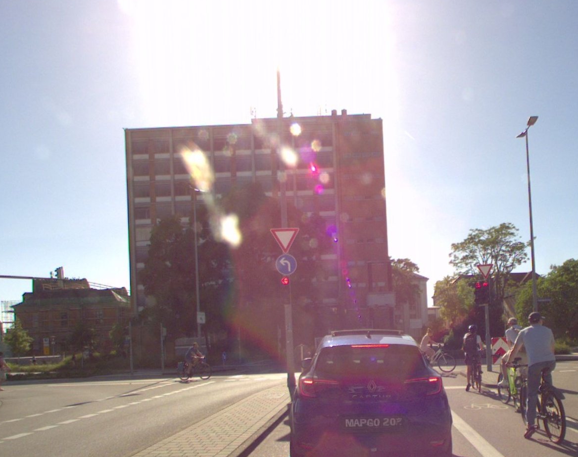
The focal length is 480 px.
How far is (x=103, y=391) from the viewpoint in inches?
712

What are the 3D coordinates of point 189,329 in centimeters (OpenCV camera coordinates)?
(-1100, 1128, 5550)

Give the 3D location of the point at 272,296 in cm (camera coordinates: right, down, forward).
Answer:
(-163, 743, 5385)

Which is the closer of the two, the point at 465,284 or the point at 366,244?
the point at 465,284

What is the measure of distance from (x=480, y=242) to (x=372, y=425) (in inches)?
2694

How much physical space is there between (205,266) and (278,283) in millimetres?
7844

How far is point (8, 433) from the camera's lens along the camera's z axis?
928 centimetres

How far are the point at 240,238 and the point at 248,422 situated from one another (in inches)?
1798

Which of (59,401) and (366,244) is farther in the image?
(366,244)

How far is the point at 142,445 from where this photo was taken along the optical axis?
247 inches

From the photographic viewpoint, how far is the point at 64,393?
61.0 ft

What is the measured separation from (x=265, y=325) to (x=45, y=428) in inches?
1645

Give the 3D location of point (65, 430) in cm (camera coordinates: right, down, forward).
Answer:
(-413, 371, 907)

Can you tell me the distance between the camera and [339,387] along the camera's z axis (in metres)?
4.74

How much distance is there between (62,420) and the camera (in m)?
10.5

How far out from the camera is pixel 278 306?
53.4 meters

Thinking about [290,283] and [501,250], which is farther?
[501,250]

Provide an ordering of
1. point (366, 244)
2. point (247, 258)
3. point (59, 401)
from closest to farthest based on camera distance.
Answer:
point (59, 401) < point (247, 258) < point (366, 244)

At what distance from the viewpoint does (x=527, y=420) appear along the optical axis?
601 cm

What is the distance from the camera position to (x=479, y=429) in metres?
6.81

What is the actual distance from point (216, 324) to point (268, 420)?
45.5 m

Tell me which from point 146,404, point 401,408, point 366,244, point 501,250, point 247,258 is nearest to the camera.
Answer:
point 401,408

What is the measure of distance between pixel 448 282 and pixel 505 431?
239ft
